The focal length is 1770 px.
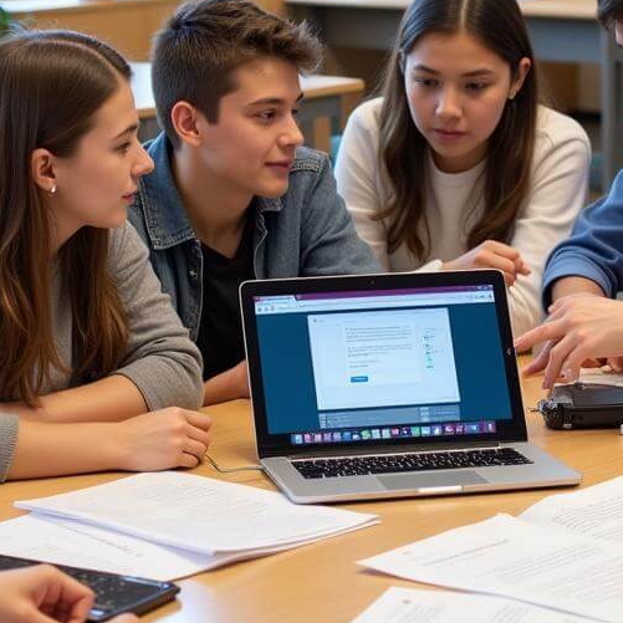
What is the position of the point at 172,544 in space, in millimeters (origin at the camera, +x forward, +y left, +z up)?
(1633, 127, -212)

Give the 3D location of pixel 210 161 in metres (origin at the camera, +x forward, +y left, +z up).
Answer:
(2.46, 0.14, 0.21)

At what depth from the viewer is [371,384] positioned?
1940 millimetres

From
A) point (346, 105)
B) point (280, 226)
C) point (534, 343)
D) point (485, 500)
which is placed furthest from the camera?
point (346, 105)

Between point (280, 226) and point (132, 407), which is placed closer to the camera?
point (132, 407)

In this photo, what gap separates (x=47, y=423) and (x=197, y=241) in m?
0.58

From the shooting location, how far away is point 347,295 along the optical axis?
1943 mm

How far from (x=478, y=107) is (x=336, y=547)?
50.7 inches

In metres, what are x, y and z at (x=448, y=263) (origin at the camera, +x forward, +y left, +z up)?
(2.79, -0.22, 0.08)

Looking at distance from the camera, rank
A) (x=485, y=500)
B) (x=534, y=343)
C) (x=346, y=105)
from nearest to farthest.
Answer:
1. (x=485, y=500)
2. (x=534, y=343)
3. (x=346, y=105)

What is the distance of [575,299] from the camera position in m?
2.18

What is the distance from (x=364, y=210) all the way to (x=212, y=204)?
51 cm

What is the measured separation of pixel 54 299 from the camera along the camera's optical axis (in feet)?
6.84

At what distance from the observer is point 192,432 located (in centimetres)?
193

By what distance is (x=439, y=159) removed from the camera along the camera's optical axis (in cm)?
293

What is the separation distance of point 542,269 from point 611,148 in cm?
321

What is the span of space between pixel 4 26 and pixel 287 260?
10.5ft

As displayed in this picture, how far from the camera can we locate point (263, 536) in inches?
65.0

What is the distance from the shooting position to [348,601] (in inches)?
59.1

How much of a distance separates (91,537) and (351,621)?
0.32 meters

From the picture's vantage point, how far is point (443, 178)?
2918 millimetres

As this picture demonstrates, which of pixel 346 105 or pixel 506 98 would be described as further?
pixel 346 105
